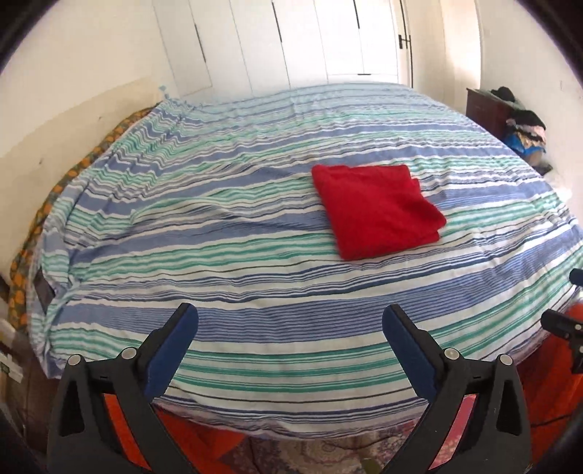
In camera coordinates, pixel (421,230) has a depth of 0.331 m.
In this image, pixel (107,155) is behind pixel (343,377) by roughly 0.423 m.
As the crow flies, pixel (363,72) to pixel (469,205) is 2.139 m.
